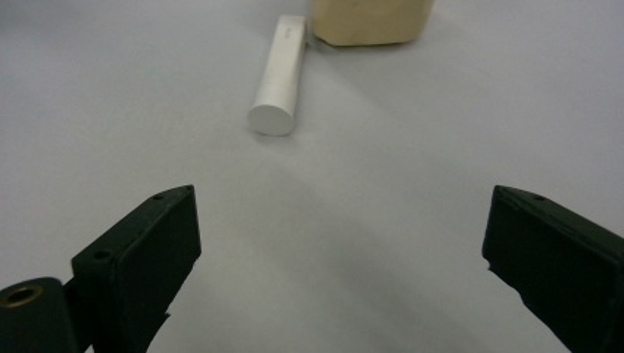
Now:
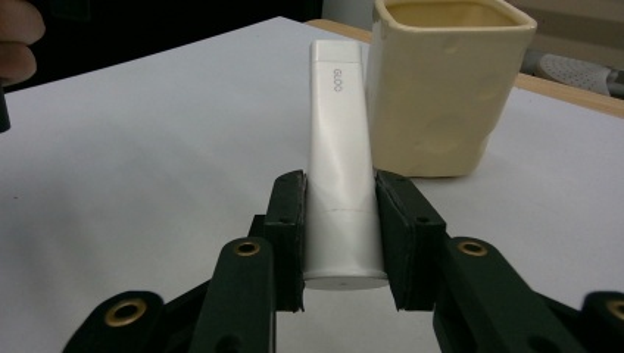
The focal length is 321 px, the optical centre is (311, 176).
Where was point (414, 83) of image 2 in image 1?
out of view
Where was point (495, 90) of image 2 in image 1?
out of view
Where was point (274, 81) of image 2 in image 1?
out of view
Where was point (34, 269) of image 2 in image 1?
out of view
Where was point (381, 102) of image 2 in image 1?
out of view
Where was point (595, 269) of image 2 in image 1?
[514, 128]
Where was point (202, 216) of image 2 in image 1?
[134, 98]
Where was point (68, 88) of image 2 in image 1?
out of view
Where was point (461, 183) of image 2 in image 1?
[406, 50]
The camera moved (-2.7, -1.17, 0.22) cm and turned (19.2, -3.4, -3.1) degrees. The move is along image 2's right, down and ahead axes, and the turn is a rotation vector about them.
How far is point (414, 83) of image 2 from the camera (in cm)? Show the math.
Match in image 1: out of view, so can't triangulate
Depth ~ 18.1 cm
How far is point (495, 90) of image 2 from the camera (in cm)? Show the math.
Match in image 1: out of view, so can't triangulate
Depth ~ 18.4 cm
